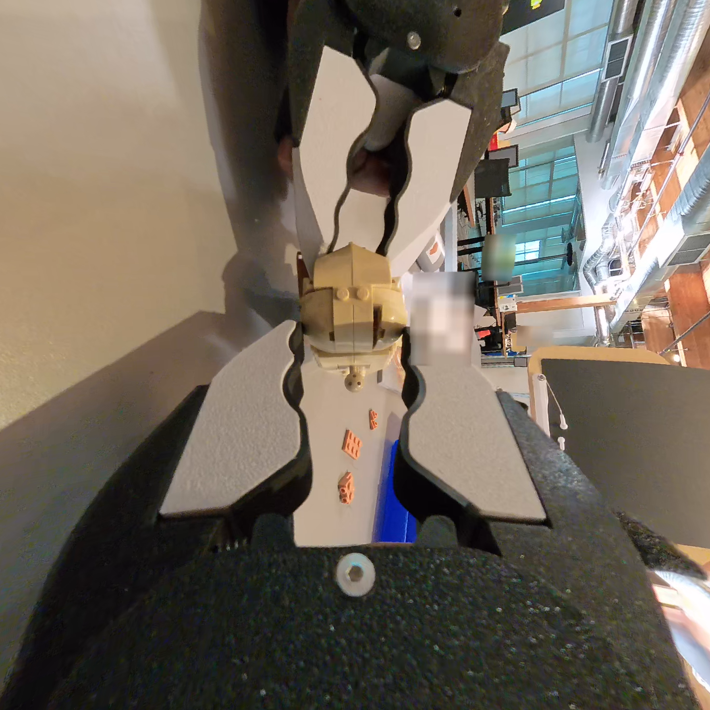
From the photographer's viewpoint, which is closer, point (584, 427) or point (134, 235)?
point (134, 235)

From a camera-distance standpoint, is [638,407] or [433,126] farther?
[638,407]

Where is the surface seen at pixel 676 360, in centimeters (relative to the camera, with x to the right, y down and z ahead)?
(440.6, 6.5, 445.8)

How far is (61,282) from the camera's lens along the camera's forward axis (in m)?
0.097

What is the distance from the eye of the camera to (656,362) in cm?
58.6

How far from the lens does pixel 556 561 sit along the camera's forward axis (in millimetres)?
56

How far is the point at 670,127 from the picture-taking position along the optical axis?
4402 mm

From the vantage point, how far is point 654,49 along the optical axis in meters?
4.094

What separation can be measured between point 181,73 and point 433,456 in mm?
182

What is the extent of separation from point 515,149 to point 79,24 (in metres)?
4.306

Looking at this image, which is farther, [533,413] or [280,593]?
[533,413]

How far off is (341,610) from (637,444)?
27.24 inches

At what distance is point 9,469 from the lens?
0.283 ft

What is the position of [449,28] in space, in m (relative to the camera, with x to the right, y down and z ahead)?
(0.039, -0.136, 0.133)

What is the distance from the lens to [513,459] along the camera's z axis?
73 millimetres

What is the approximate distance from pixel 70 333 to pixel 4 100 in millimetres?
65

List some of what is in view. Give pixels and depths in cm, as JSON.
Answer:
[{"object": "white table", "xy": [72, 173], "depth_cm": 10.1}]

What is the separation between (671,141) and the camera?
176.14 inches
